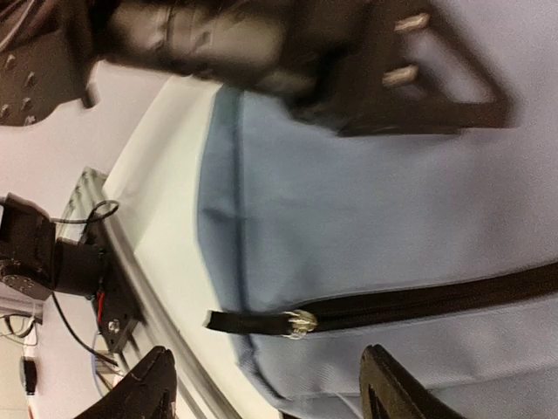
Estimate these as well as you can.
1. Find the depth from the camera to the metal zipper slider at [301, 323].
about 171 mm
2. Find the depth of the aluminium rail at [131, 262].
about 310 mm
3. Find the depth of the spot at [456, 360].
about 128 mm
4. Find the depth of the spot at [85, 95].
about 119 mm
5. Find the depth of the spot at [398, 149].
about 182 mm
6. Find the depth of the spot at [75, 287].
about 277 mm
